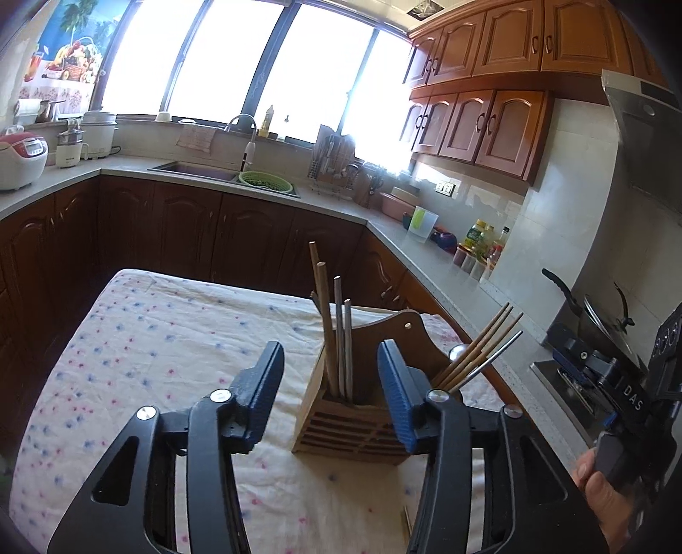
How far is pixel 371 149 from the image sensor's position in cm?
179.6

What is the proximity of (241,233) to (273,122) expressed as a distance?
2.923 ft

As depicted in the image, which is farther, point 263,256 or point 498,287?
point 263,256

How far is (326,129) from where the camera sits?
1.425m

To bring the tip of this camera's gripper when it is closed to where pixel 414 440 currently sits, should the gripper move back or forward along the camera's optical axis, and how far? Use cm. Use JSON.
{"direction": "back", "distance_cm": 6.3}

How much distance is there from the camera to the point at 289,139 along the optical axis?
1.599m

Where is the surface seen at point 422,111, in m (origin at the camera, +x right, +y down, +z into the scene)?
(0.605, -1.086, 1.368)

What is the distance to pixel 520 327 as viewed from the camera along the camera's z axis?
2.210ft

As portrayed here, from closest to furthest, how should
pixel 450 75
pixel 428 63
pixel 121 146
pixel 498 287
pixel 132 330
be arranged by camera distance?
pixel 132 330, pixel 498 287, pixel 450 75, pixel 428 63, pixel 121 146

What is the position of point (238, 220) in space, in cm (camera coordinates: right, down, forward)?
(-42.1, -28.0, 116.5)

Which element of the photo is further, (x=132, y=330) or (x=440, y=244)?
(x=440, y=244)

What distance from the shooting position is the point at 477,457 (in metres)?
0.288

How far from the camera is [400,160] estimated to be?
1834mm

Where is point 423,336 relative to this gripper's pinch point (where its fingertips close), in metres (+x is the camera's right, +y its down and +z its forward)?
(0.097, 0.023, 0.122)

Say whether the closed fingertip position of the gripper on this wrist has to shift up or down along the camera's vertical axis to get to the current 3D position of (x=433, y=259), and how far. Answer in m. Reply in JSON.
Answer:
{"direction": "up", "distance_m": 0.118}

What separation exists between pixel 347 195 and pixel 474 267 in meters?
0.924

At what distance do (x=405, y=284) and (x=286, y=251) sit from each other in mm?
635

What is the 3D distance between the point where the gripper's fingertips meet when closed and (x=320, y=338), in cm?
33.2

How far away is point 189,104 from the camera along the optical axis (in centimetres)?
136.7

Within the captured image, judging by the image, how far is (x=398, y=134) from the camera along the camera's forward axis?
162.3 centimetres

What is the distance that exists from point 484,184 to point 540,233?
0.666 m

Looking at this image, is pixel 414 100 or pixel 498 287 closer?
pixel 498 287

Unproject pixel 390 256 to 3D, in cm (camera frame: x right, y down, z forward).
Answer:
(24.9, -9.3, 103.3)

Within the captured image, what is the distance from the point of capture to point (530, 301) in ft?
2.272

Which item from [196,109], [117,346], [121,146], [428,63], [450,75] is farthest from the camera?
[196,109]

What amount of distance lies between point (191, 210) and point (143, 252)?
0.363m

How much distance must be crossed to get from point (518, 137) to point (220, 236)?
4.568 feet
